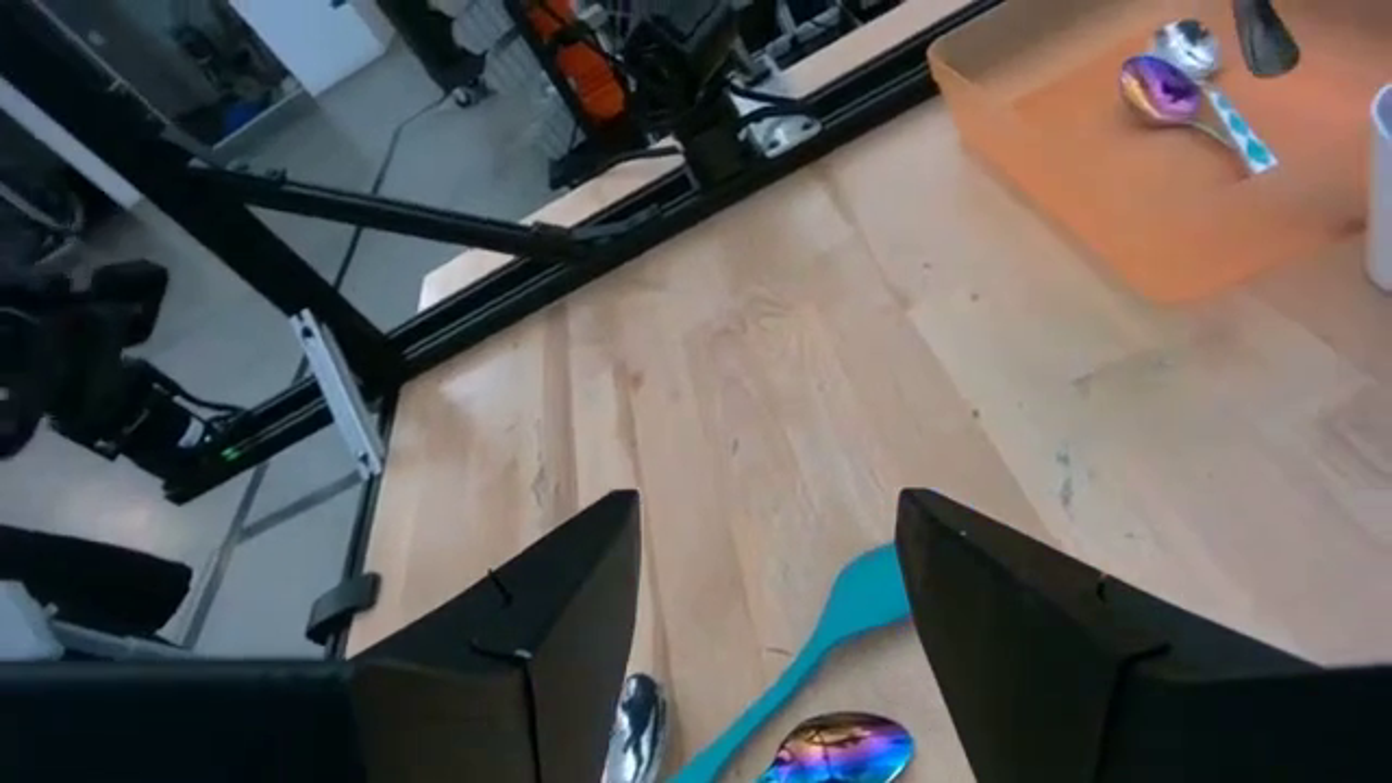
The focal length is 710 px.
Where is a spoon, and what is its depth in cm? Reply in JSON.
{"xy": [849, 747], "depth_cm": 27.6}
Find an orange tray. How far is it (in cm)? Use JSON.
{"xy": [1142, 188], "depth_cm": 39.9}
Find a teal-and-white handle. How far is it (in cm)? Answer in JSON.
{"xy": [1258, 159], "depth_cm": 37.3}
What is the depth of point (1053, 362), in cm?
35.7
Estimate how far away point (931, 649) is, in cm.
9.4
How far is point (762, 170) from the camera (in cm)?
57.9
